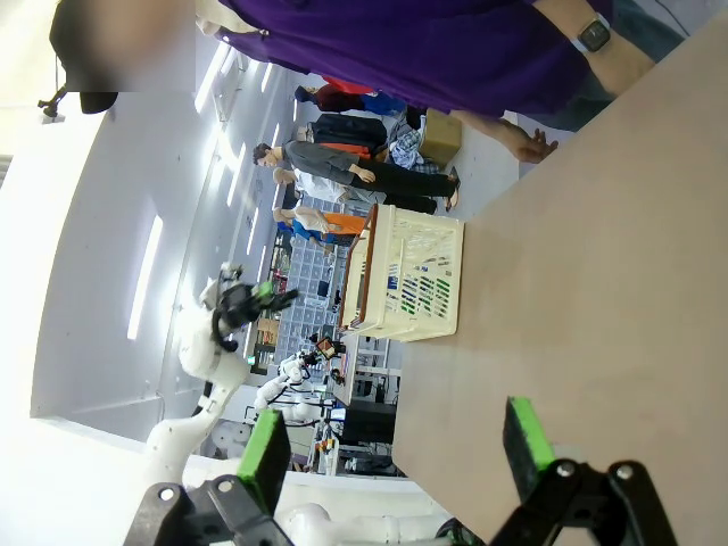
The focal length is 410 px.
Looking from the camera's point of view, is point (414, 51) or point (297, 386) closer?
point (414, 51)

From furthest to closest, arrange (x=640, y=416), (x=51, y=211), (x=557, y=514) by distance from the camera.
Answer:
(x=51, y=211) > (x=640, y=416) > (x=557, y=514)

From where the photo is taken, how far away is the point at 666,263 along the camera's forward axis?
1.054 feet

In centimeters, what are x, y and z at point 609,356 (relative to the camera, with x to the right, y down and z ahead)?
(26.5, 8.2, 38.6)

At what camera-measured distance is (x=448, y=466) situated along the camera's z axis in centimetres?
73.1

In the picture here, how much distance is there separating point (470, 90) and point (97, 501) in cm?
212.0

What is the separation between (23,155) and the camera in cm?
157.2

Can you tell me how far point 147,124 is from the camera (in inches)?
110.71

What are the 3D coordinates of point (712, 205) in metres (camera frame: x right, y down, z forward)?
(0.309, -0.068, 0.265)

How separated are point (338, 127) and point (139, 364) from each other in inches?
122.29

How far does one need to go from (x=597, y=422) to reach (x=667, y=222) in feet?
0.736

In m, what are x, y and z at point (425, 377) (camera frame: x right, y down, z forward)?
(0.147, 0.232, 0.968)

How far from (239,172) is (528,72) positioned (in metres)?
5.453

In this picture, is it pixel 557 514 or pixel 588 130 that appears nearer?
pixel 557 514

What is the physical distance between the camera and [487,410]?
2.100ft

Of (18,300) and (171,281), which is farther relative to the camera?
(171,281)

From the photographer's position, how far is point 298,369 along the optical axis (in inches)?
134.04

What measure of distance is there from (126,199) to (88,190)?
1.816 ft

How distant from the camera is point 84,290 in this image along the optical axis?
241.9 centimetres

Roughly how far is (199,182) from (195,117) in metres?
0.810

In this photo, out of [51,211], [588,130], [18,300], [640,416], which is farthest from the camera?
[51,211]

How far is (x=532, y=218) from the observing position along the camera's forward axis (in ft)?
1.958

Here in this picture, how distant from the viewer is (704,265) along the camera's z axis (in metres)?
0.272
